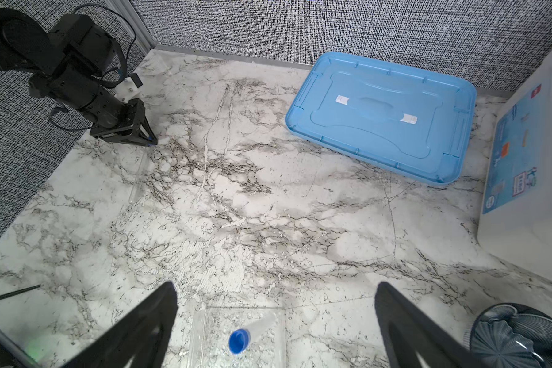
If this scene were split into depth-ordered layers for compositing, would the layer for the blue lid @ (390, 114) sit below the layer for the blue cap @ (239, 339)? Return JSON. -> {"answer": "yes"}
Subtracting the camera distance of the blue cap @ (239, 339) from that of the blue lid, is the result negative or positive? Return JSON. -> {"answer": "positive"}
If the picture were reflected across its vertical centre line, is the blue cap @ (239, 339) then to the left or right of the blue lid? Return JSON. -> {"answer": "right"}
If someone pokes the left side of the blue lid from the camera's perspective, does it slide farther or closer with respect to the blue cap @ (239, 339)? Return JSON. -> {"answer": "farther"}
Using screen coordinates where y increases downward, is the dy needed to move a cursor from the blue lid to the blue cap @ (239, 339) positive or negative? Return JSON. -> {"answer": "positive"}
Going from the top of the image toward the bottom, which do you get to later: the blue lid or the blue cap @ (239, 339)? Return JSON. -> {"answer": "the blue cap"}
